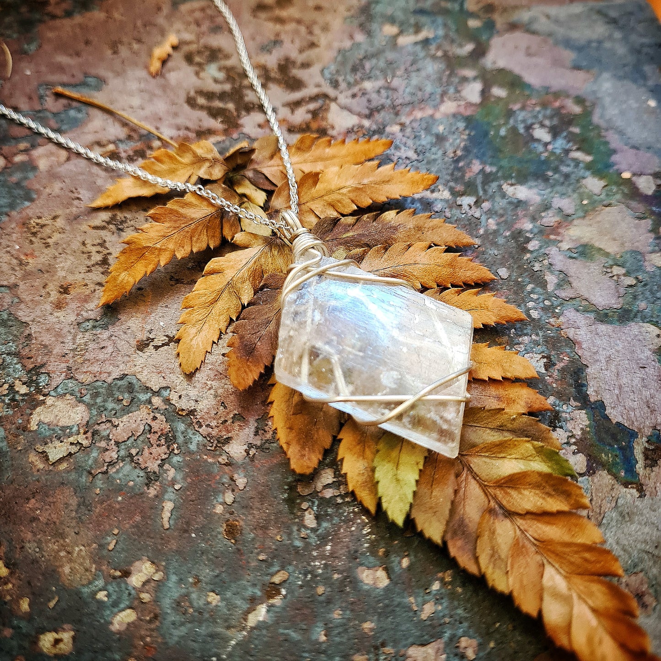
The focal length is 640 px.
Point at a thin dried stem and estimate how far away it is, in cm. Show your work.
Position in the image: (111, 110)
Edges: (54, 87), (176, 142)
Apparent size = sqrt((176 - 54)^2 + (142 - 87)^2) = 134 px
Actual size ≈ 2.2 cm
Distance from the camera = focal length * actual size / apparent size = 640 * 2.2 / 134 = 10.5 cm
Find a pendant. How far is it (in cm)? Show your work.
Position in the image: (376, 350)
Edges: (285, 287), (461, 410)
Apparent size = sqrt((461 - 285)^2 + (410 - 287)^2) = 215 px
Actual size ≈ 2.6 cm
Distance from the camera = focal length * actual size / apparent size = 640 * 2.6 / 215 = 7.7 cm
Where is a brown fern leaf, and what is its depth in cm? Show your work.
Position in the image: (350, 190)
Edges: (271, 203), (437, 176)
Apparent size = sqrt((437 - 271)^2 + (203 - 176)^2) = 168 px
Actual size ≈ 2.4 cm
Distance from the camera = focal length * actual size / apparent size = 640 * 2.4 / 168 = 9.1 cm
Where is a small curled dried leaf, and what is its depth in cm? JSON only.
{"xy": [161, 55], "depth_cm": 11.2}
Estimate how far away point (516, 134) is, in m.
0.103
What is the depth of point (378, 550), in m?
0.077
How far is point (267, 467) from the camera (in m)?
0.081
